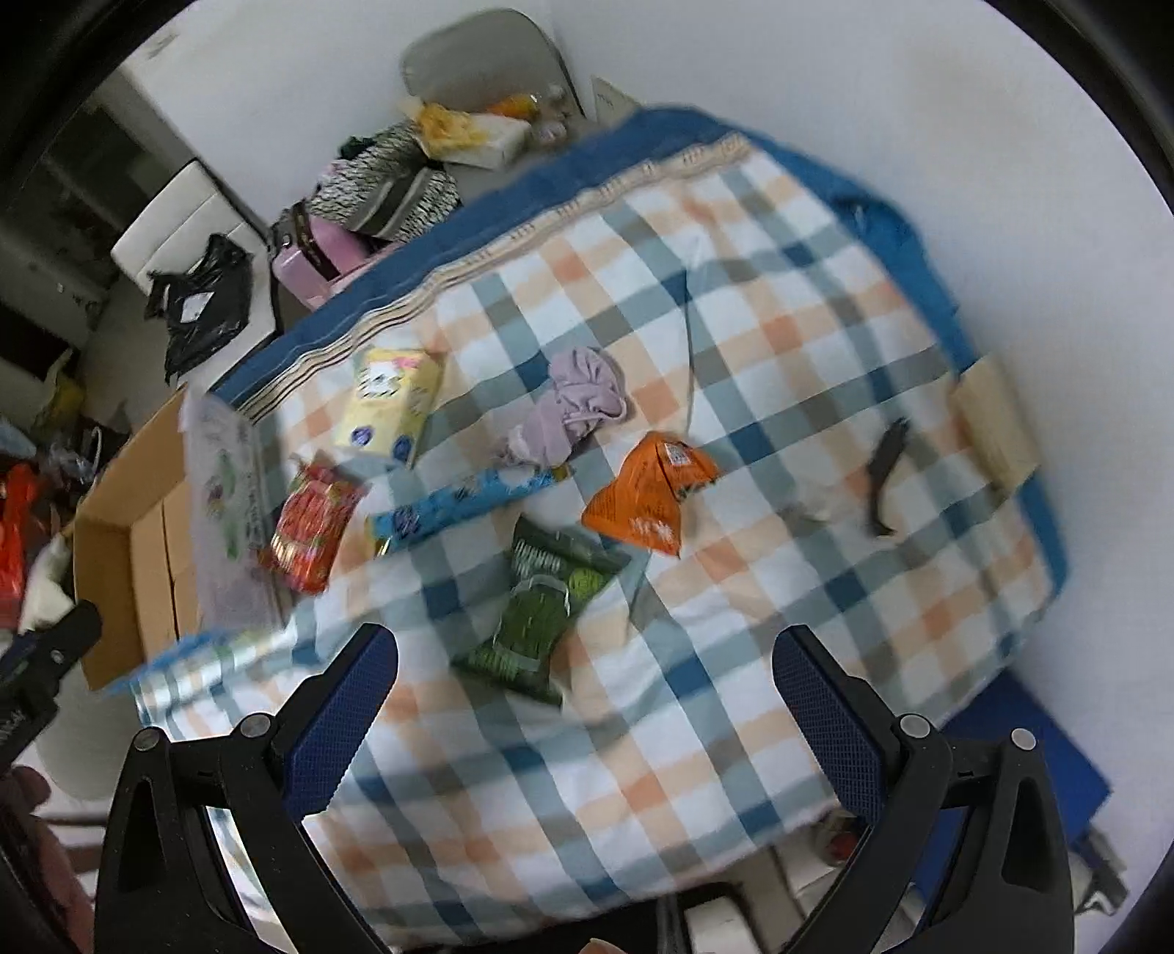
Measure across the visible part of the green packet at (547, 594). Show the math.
Physical size ≈ 12.4 cm
Endpoints: (504, 687), (575, 535)
Size in the image = √((575 − 504)² + (687 − 535)²) = 168 px
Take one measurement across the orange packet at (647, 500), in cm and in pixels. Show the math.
Physical size ≈ 8.2 cm
Endpoints: (626, 542), (678, 440)
Size in the image = √((678 − 626)² + (542 − 440)²) = 114 px
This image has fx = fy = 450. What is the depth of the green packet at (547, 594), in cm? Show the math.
Depth = focal length × physical size / size in the image = 450 × 12.4 / 168 = 33.2 cm
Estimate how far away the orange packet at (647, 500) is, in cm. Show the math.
Depth = focal length × physical size / size in the image = 450 × 8.2 / 114 = 32.4 cm
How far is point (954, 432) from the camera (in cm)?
32.7
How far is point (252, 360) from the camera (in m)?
0.449
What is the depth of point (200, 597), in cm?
26.3
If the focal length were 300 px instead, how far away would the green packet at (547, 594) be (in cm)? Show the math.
Depth = focal length × physical size / size in the image = 300 × 12.4 / 168 = 22.1 cm
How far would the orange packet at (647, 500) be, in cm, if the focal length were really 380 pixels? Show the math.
Depth = focal length × physical size / size in the image = 380 × 8.2 / 114 = 27.3 cm
